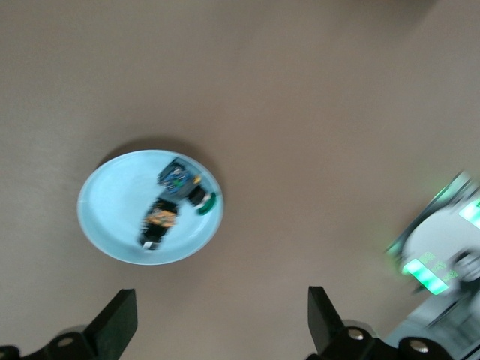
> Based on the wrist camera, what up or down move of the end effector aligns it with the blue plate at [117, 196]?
2.4 cm up.
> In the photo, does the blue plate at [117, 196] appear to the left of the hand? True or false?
True.
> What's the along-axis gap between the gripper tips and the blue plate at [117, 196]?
22.7 cm.
